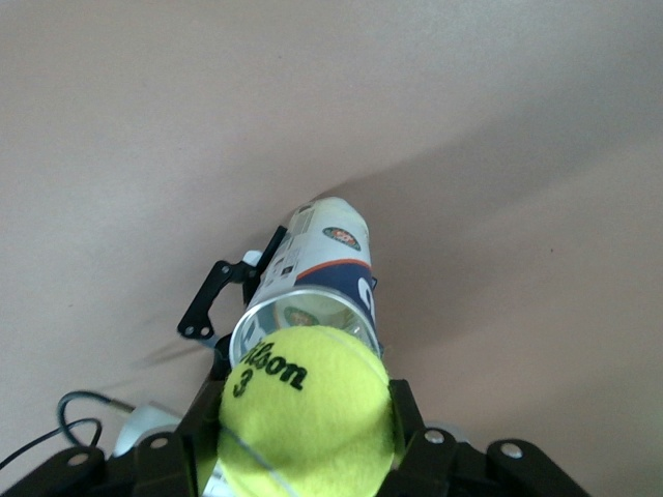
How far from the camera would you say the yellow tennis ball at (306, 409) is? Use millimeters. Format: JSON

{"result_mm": 127}

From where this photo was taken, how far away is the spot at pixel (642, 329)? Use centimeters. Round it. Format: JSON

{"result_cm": 41}

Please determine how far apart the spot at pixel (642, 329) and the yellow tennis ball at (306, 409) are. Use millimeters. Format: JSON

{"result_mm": 437}

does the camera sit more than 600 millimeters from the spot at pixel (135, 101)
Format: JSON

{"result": false}

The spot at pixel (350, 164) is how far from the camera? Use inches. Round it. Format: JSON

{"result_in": 14}

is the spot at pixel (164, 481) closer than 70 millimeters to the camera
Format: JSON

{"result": false}

